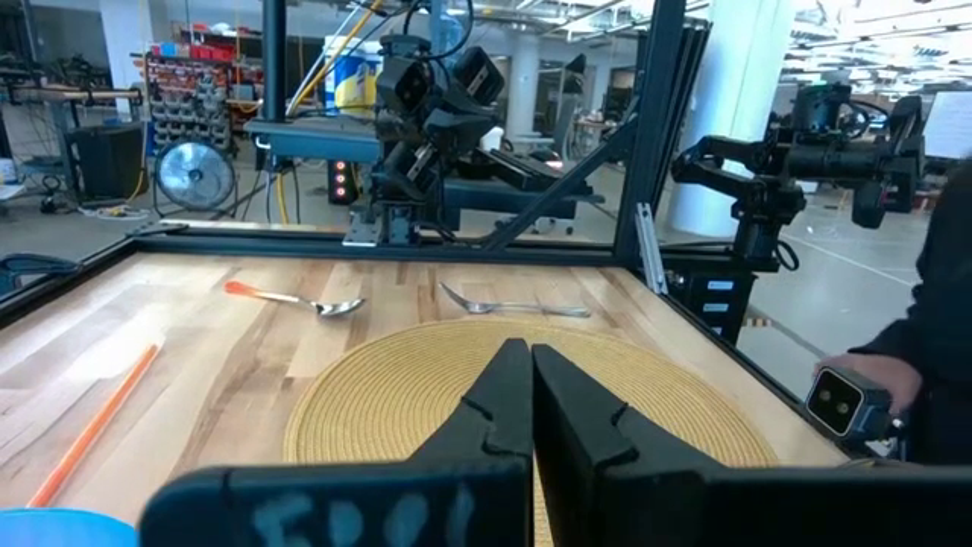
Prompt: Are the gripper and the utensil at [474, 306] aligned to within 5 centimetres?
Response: No.

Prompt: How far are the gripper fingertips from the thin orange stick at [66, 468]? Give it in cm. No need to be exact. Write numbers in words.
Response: Twenty-eight centimetres.

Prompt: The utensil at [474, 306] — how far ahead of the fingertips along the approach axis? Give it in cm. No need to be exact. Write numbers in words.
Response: Thirty-two centimetres.

